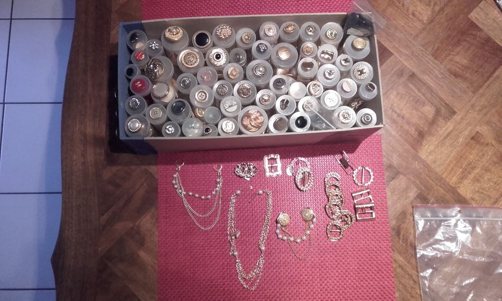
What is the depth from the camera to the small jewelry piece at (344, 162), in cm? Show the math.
Edges: (339, 153), (351, 174)
Actual span across the line of sight ≈ 3.7 cm
Apparent span = √((351 − 339)² + (174 − 153)²) = 24 px
Focal length ≈ 420 px
Depth = focal length × actual span / apparent span = 420 × 3.7 / 24 = 64.8 cm
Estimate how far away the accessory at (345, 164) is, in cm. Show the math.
Edges: (339, 153), (351, 174)
Actual span across the line of sight ≈ 3.7 cm
Apparent span = √((351 − 339)² + (174 − 153)²) = 24 px
Depth = focal length × actual span / apparent span = 420 × 3.7 / 24 = 64.8 cm
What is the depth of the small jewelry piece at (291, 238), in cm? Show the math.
Edges: (303, 208), (303, 260)
Actual span across the line of sight ≈ 7.7 cm
Apparent span = 260 − 208 = 52 px
Depth = focal length × actual span / apparent span = 420 × 7.7 / 52 = 62.2 cm
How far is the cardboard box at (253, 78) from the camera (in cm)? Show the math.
Edges: (117, 89), (379, 76)
Actual span across the line of sight ≈ 37.6 cm
Apparent span = √((379 − 117)² + (89 − 76)²) = 262 px
Depth = focal length × actual span / apparent span = 420 × 37.6 / 262 = 60.3 cm
